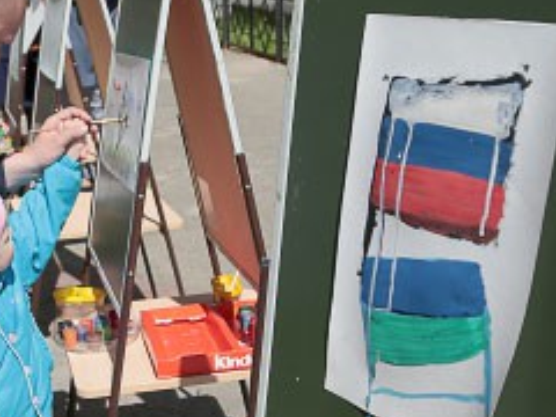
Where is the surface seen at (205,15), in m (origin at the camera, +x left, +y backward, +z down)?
(0.19, -2.44, -0.50)

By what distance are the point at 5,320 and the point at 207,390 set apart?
1851mm

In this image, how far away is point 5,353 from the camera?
2301 millimetres

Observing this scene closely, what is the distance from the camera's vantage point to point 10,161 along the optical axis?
8.16ft

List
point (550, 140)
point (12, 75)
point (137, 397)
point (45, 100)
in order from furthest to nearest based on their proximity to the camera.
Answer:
point (12, 75)
point (45, 100)
point (137, 397)
point (550, 140)

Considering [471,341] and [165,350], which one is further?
[165,350]

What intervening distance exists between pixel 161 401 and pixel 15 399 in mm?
1619

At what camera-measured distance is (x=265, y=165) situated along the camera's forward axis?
767 centimetres

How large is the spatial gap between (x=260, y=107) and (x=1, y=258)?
794 cm

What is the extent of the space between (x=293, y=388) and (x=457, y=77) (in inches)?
24.9

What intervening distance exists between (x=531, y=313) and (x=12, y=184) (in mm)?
1618

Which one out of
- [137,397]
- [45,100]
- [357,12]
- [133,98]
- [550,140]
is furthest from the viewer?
[45,100]

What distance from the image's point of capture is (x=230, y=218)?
277 cm

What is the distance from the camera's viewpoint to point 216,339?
292 centimetres

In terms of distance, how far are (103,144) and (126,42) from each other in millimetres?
427

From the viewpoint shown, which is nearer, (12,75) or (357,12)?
(357,12)

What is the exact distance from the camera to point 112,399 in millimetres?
2550

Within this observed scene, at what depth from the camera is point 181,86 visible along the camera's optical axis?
9.39ft

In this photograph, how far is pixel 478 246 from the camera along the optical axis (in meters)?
1.34

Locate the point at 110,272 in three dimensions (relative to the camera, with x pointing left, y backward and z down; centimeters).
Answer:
(56, -304, 21)

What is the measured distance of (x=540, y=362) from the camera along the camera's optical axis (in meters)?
1.26

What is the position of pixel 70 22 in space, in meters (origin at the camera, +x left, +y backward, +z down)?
(1.12, -4.95, -1.01)

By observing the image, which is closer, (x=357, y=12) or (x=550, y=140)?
(x=550, y=140)
